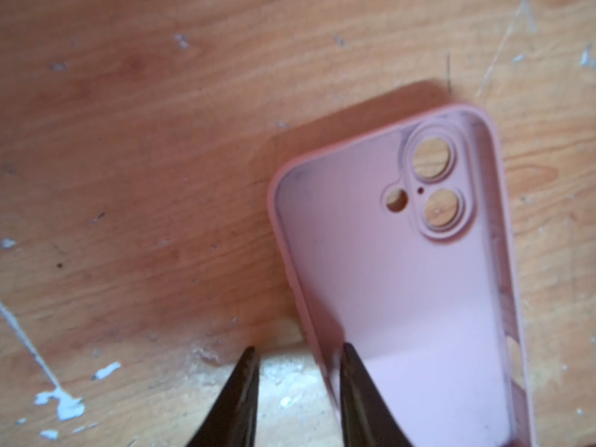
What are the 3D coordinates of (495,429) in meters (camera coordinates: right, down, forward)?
(0.087, 0.086, 0.116)

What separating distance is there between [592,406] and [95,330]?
0.706 ft

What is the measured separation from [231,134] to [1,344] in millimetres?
107

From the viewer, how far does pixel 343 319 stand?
98 mm

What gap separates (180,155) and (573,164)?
0.14 m

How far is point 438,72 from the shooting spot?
0.08 m

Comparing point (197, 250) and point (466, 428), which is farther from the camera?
point (466, 428)

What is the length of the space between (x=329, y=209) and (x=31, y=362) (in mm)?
119

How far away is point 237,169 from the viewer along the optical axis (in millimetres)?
84

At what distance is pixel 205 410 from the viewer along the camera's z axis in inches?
3.98

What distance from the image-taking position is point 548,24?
0.08 meters

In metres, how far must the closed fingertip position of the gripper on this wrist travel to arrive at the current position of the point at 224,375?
0.03

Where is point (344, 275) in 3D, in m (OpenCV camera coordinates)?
(0.017, 0.018, 0.094)

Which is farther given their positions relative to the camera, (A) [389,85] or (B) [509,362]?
(B) [509,362]

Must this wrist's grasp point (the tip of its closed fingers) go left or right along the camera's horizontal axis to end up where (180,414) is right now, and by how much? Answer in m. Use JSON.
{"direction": "left", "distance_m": 0.044}

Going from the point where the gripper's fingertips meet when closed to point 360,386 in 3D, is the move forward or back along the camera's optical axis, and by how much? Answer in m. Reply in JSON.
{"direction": "back", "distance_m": 0.022}

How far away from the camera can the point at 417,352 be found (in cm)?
10.3

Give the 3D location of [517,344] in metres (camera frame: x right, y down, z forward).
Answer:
(0.091, 0.047, 0.107)

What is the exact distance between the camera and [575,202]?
99 millimetres

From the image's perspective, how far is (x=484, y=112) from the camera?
0.08 meters

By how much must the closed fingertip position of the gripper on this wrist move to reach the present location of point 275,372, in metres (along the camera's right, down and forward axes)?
(-0.006, 0.007, 0.005)

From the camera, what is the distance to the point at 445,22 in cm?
8.1
